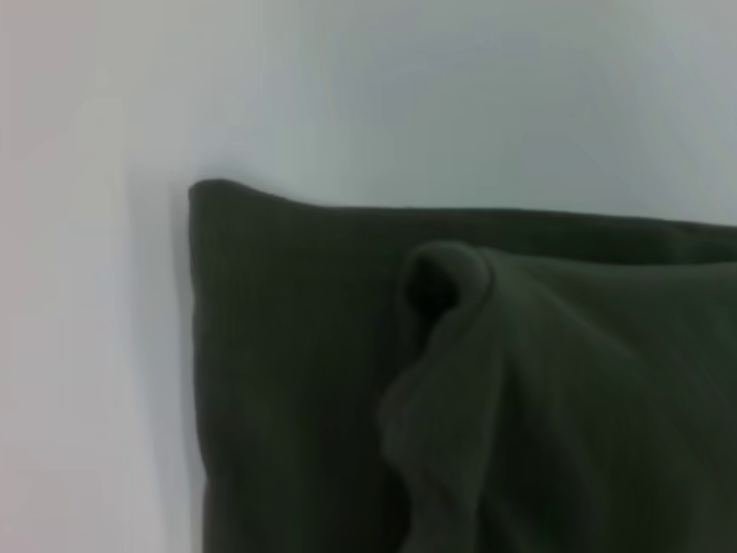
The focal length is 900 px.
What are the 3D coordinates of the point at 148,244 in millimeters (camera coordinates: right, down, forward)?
(-49, -7, 202)

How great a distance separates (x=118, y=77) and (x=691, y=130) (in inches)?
6.91

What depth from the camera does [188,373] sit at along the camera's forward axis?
19.6 centimetres

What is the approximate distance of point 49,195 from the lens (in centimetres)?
19.6

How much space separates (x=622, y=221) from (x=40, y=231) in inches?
6.18

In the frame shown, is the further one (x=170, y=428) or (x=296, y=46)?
(x=296, y=46)

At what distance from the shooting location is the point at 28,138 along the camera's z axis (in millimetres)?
199

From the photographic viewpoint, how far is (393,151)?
237 mm

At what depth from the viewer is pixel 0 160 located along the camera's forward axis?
195 mm

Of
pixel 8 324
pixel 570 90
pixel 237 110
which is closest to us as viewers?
pixel 8 324

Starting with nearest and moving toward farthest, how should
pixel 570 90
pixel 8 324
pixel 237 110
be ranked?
pixel 8 324
pixel 237 110
pixel 570 90

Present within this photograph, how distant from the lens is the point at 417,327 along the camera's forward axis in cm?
21.6

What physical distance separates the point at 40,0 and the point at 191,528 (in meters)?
0.124

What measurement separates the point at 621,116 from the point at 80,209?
16.3 centimetres

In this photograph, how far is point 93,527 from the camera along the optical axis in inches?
7.01

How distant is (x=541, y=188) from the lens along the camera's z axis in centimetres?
25.3

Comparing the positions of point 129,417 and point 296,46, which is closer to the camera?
point 129,417

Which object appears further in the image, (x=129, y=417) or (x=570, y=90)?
(x=570, y=90)

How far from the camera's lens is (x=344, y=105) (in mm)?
235

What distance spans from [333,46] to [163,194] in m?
0.065

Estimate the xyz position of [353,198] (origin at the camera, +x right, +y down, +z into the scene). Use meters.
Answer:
(-0.004, -0.020, 0.227)

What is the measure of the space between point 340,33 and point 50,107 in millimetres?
79

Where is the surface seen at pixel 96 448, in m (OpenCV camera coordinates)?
(-0.055, 0.035, 0.183)
